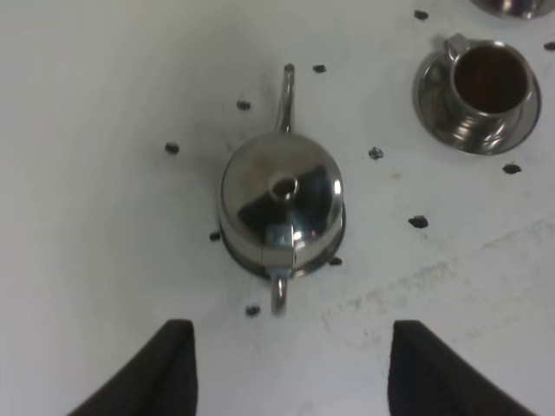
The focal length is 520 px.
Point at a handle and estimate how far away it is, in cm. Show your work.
Location: (457, 43)
Edges: (446, 55), (465, 37)
Size in the image = sqrt((465 - 446)^2 + (55 - 37)^2) = 26 px
Physical size ≈ 2.0 cm
Distance from the camera = focal length * physical size / size in the image = 520 * 2.0 / 26 = 40.0 cm
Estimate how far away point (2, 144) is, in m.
0.414
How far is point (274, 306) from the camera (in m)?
0.372
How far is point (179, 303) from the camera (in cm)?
38.6
